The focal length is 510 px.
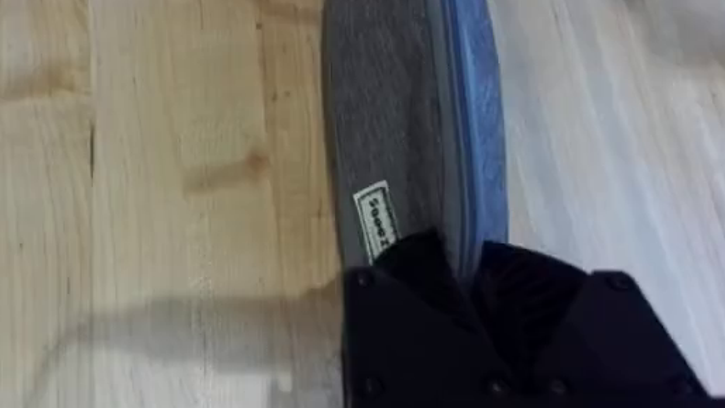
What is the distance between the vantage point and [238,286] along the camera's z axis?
0.831ft

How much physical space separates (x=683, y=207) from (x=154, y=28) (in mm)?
318

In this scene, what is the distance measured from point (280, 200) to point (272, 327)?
6.6cm

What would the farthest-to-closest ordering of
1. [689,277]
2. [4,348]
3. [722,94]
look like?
[722,94] → [689,277] → [4,348]

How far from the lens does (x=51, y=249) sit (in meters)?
0.245

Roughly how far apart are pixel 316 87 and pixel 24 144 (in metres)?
0.157

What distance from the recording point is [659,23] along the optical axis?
34.0 centimetres

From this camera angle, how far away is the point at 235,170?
0.271 meters

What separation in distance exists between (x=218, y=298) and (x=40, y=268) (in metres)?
0.089

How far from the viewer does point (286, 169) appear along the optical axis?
27.5 centimetres

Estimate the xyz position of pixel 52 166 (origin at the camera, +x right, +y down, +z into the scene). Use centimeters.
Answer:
(-16.0, -1.9, 25.7)

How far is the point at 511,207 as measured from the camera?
11.32 inches

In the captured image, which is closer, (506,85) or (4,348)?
(4,348)

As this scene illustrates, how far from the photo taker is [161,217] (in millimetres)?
258

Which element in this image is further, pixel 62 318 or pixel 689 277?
pixel 689 277

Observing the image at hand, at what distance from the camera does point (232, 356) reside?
0.243 metres

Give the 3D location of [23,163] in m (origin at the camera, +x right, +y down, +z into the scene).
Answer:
(-0.175, -0.021, 0.255)

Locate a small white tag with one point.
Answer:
(379, 224)
